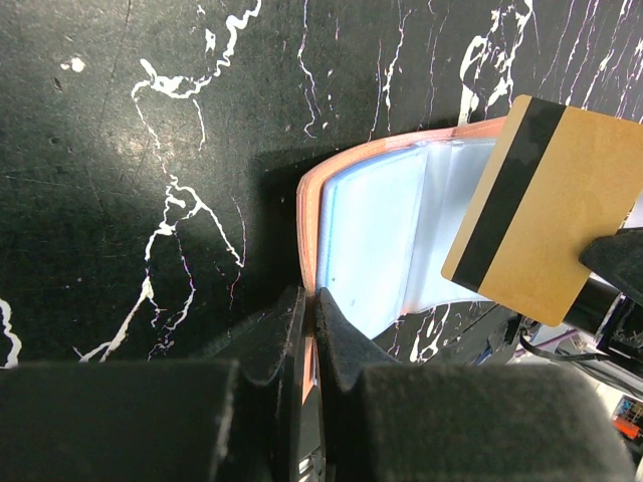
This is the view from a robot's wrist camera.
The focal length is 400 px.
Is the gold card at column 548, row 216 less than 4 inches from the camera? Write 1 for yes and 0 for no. 0
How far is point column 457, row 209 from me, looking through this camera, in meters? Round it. 0.19 meters
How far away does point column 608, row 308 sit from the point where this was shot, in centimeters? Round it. 42 centimeters
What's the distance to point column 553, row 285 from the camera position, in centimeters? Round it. 16 centimeters
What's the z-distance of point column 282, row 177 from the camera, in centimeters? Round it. 13 centimeters
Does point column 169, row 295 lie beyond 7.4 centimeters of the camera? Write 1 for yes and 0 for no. 1
